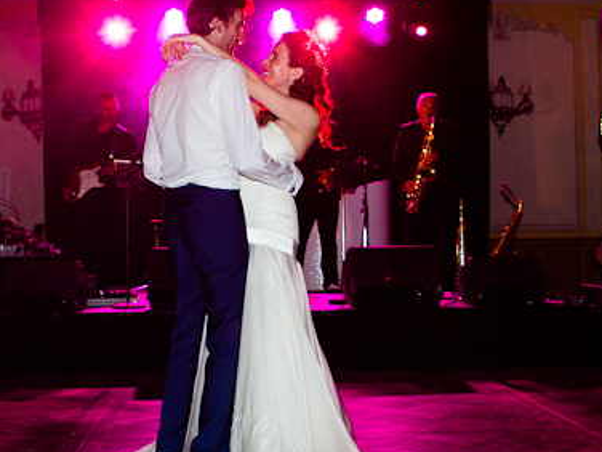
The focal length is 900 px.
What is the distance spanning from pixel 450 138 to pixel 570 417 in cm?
323

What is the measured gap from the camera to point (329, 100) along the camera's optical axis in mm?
3271

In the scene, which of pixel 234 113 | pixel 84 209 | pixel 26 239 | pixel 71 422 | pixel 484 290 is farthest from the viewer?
pixel 84 209

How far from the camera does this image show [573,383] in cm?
486

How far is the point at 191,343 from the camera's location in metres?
2.81

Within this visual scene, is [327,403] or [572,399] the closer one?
[327,403]

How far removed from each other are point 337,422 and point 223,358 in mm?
456

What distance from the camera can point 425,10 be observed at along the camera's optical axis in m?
8.87

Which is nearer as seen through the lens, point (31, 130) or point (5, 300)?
point (5, 300)

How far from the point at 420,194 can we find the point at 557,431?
3.10m

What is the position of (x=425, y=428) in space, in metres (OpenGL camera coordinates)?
(0.50, -0.82, -3.72)

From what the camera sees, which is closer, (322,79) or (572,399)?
(322,79)

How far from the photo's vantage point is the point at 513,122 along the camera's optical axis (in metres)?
9.25

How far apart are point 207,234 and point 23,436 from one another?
4.88ft

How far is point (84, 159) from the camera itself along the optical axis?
8.56m

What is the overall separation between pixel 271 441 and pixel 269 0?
674cm

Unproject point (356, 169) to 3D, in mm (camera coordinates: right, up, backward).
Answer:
(334, 348, -5462)

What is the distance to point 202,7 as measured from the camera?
279 cm

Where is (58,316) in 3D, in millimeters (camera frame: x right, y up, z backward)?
(-1421, -526, -5272)

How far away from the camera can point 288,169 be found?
9.44ft

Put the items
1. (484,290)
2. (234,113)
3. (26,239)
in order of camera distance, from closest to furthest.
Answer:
1. (234,113)
2. (484,290)
3. (26,239)

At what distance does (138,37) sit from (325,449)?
21.8ft

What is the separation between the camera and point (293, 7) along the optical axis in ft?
28.9
